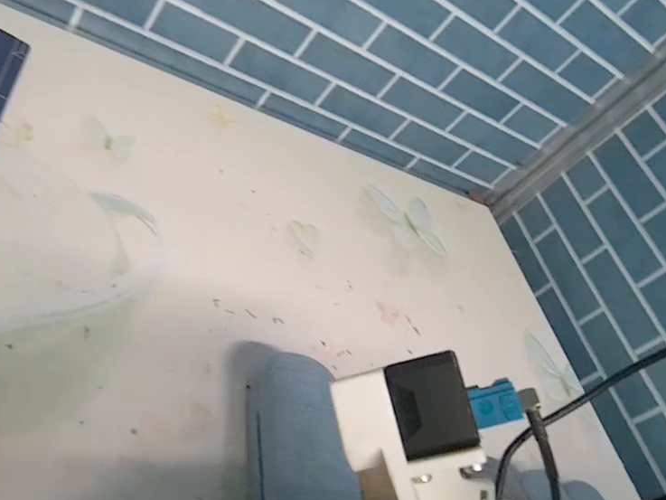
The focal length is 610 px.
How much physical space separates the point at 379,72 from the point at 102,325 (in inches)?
17.56

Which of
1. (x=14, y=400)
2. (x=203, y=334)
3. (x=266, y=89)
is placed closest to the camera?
(x=14, y=400)

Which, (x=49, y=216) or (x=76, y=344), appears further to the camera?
(x=49, y=216)

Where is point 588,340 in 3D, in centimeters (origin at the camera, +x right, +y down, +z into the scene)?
(31.6, 10.8, 83.6)

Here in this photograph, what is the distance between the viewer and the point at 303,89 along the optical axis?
0.675m

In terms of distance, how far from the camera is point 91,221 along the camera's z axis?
39.9cm

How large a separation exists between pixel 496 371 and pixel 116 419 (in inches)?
17.00

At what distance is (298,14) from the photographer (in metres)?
0.600

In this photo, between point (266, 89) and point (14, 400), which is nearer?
point (14, 400)

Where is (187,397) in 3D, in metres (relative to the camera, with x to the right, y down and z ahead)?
(-0.095, 0.088, 0.378)

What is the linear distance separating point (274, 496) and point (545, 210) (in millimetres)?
653

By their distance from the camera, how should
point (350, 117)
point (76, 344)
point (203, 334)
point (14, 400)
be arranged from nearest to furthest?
1. point (14, 400)
2. point (76, 344)
3. point (203, 334)
4. point (350, 117)

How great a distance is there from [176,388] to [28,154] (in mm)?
183

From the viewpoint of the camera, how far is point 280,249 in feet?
1.724

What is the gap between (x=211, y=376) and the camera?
400 mm

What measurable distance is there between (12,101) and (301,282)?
26.4cm

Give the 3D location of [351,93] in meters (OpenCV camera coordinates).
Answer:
(0.015, -0.167, 0.705)

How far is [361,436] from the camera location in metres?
0.195

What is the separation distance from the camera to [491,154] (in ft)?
2.864

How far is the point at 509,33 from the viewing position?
0.711 metres

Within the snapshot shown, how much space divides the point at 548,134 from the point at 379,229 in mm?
343

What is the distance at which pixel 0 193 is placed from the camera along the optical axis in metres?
0.361
